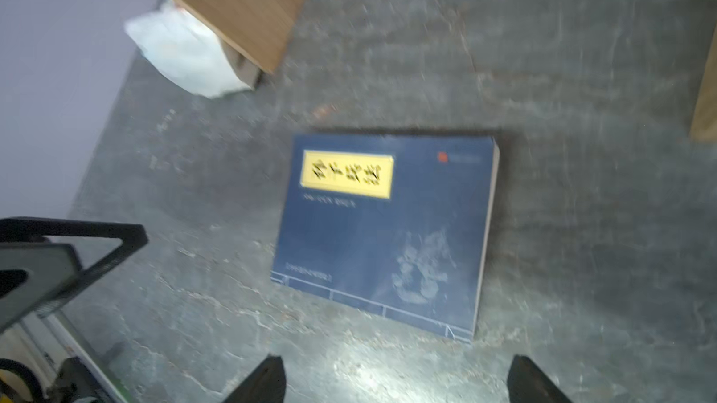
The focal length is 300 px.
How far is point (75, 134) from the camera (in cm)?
46.5
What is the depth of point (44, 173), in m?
0.455
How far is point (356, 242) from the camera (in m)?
0.246
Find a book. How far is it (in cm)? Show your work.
Position in the image: (385, 230)
Edges: (372, 313), (396, 133)
Size in pixels = √((396 − 372)² + (313 − 133)²) = 182 px
Actual size ≈ 13.4 cm
Distance from the camera = focal length × actual size / size in pixels = 300 × 13.4 / 182 = 22.1 cm
